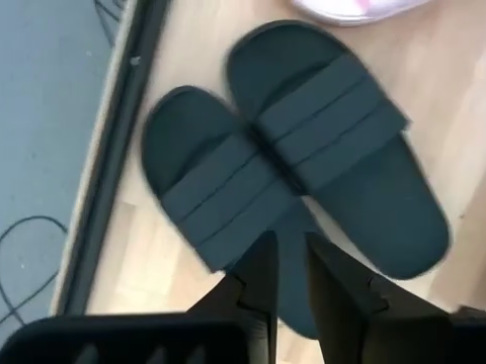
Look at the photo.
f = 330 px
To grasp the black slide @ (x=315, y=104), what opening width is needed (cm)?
Something like 8 cm.
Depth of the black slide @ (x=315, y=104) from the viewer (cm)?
About 22 cm from the camera.
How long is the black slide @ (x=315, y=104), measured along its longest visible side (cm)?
Best guess, 23 cm.
